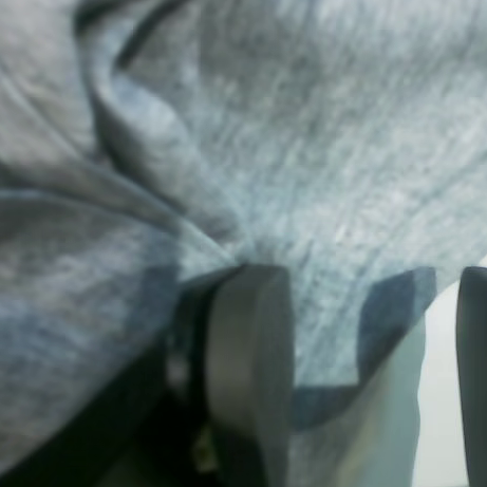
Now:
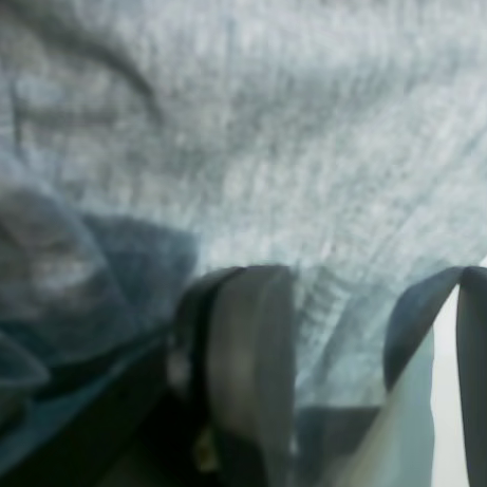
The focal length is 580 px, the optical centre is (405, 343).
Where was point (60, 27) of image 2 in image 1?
moved
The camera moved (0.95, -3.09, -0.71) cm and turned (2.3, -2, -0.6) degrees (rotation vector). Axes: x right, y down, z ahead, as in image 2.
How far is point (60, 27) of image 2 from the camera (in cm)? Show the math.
Same point in image 1: it moved, so can't triangulate
Estimated depth ≈ 9.0 cm
